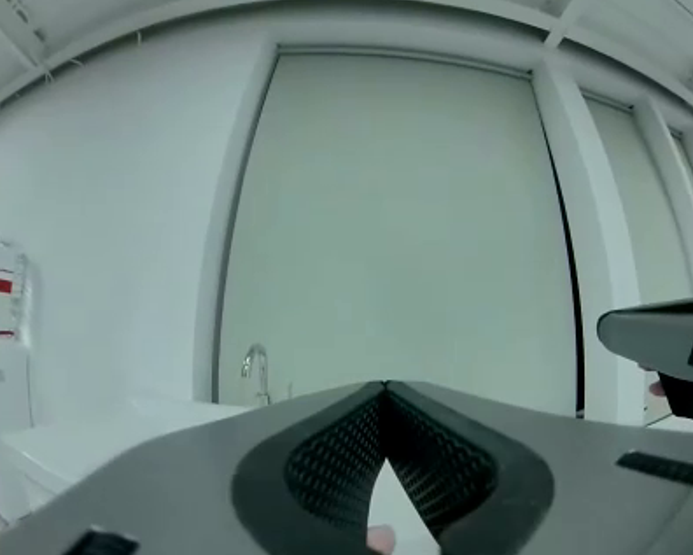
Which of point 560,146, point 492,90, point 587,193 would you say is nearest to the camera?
point 587,193

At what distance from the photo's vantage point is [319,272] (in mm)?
973

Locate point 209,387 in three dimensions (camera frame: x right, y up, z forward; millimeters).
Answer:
(-476, -380, 860)

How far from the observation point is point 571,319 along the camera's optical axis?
0.90m

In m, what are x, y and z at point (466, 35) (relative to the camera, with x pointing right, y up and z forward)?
(0.589, 1.278, 0.970)

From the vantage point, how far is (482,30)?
3.138 feet

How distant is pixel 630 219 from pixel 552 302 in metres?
0.81

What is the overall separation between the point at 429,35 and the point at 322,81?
0.63 m

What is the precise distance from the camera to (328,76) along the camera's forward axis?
1133 mm

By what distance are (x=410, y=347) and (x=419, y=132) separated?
0.93 m

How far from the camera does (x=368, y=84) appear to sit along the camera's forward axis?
1.11 meters

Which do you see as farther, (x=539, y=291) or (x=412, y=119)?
(x=412, y=119)

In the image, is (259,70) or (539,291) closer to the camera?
(539,291)

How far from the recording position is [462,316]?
0.93 meters

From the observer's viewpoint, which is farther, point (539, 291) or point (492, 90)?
point (492, 90)

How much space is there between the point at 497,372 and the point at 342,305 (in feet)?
2.11

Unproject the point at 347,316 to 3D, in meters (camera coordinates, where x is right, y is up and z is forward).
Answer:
(0.002, -0.137, 0.944)

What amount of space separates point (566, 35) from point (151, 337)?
8.127 feet

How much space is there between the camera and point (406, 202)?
3.295 ft

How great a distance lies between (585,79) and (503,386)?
195.3 centimetres

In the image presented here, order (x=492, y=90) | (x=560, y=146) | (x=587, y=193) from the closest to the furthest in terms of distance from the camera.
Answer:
(x=587, y=193), (x=560, y=146), (x=492, y=90)

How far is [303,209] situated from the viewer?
101.6 centimetres

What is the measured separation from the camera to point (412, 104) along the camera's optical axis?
3.569ft
